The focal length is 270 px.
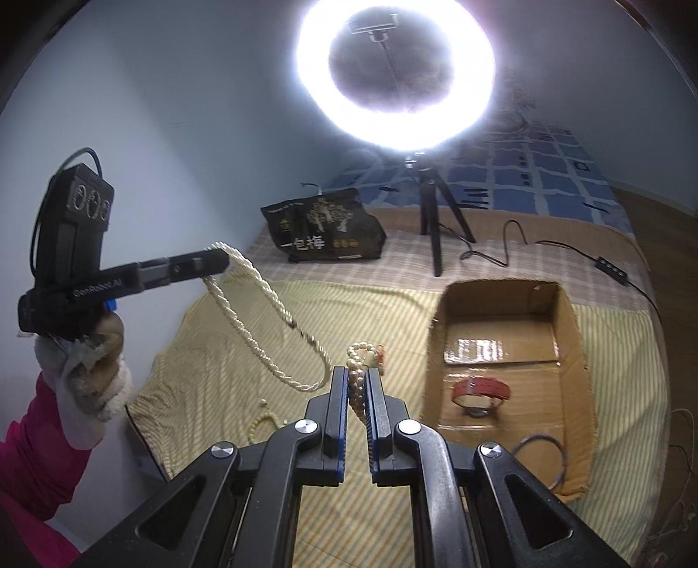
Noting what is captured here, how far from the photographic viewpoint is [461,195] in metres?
0.618

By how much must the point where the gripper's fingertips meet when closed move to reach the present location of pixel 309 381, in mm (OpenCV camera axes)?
(-62, 78, 252)

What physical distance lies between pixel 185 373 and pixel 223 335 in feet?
0.414

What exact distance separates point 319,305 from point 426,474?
434 millimetres

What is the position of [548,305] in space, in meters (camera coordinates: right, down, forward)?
(0.270, 0.002, 0.294)

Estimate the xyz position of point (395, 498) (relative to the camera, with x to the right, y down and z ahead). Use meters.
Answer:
(0.050, 0.213, 0.236)

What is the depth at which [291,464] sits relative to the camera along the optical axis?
0.062m

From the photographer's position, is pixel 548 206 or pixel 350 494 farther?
pixel 548 206

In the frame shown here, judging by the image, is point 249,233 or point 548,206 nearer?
point 548,206

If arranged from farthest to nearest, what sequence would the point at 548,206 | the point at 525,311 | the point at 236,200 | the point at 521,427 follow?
the point at 236,200, the point at 548,206, the point at 525,311, the point at 521,427

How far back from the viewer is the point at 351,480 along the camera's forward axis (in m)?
0.267

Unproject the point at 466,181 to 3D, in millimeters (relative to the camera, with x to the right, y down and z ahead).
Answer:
(331, -349, 665)

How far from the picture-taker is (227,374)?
445 mm

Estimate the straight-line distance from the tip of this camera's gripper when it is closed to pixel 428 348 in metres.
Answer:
0.176

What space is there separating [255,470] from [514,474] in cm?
7.3

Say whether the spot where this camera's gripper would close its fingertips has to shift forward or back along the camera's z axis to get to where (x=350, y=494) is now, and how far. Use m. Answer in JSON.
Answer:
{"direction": "forward", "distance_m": 0.126}

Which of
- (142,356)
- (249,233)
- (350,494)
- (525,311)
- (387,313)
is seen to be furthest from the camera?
(249,233)

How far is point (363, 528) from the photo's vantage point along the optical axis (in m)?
0.222

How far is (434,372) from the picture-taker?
286mm

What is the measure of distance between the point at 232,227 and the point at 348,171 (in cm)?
56.6

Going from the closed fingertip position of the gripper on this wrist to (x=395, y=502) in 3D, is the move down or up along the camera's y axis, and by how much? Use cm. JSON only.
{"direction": "down", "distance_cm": 18.0}

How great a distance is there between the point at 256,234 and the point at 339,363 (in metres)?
0.558

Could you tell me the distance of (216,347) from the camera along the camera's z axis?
1.651 ft

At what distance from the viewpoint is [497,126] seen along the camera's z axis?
0.778m

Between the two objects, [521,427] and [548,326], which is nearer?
[521,427]

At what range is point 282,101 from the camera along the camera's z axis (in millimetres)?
701

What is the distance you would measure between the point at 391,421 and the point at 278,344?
0.397 m
